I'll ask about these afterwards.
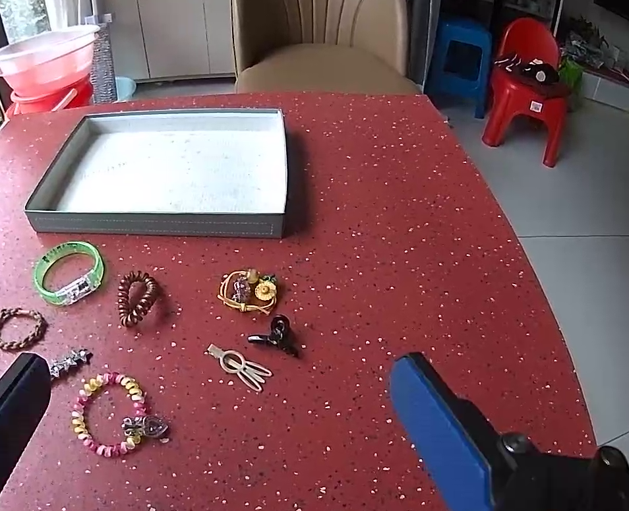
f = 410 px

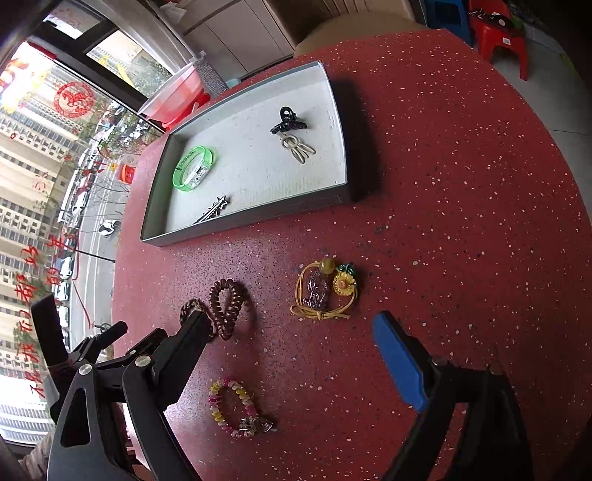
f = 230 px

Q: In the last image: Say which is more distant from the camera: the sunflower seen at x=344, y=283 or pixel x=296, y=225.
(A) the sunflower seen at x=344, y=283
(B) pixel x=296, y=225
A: (B) pixel x=296, y=225
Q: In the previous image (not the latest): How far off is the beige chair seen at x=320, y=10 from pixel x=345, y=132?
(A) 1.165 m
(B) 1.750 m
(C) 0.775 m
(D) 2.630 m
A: (C) 0.775 m
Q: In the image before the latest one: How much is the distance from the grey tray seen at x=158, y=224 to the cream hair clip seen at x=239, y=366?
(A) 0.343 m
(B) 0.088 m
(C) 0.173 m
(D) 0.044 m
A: (C) 0.173 m
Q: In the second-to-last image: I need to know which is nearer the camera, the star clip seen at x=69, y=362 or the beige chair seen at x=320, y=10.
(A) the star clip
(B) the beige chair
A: (A) the star clip
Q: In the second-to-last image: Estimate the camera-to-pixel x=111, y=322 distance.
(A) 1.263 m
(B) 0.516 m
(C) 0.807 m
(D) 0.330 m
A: (D) 0.330 m
